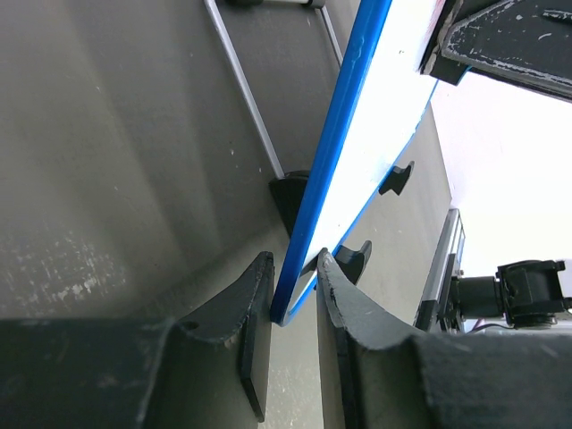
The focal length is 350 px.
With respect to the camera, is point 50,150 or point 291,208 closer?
point 50,150

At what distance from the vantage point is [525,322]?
1.491 ft

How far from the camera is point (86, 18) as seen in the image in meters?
0.12

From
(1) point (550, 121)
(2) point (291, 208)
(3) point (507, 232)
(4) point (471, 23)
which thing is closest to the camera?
(4) point (471, 23)

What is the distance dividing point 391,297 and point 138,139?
274 mm

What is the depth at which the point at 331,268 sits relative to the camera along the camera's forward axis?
11.8 centimetres

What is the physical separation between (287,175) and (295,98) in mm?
64

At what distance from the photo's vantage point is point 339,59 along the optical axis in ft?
1.00

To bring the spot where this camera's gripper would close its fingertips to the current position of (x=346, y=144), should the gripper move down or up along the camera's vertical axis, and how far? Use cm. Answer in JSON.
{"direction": "up", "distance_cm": 3.8}

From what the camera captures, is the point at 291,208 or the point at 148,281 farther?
the point at 291,208

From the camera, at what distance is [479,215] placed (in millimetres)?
785

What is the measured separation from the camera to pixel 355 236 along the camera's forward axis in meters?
0.28

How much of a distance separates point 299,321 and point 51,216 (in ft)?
0.25

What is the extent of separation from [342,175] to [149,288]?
77mm

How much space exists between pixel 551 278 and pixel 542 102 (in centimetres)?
38.0

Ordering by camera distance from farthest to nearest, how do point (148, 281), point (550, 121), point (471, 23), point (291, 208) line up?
point (550, 121)
point (291, 208)
point (471, 23)
point (148, 281)

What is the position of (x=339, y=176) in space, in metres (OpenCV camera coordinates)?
(0.015, -0.012, 0.105)

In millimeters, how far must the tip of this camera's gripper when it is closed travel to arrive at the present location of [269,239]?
37

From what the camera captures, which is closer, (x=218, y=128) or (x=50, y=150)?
(x=50, y=150)

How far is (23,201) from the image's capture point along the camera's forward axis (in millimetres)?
93

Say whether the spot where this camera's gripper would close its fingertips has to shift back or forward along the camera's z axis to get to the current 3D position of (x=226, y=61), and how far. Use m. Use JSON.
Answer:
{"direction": "forward", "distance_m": 0.025}

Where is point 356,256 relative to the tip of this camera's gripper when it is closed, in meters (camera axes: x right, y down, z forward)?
(0.035, 0.004, 0.041)

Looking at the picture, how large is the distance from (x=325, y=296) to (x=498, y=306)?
49.2 cm

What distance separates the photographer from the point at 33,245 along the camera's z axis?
0.307ft

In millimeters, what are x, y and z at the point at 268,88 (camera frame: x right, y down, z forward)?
(-13, -75, 205)

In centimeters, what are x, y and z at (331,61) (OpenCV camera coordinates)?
(3.4, -12.9, 29.1)

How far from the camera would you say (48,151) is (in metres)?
0.10
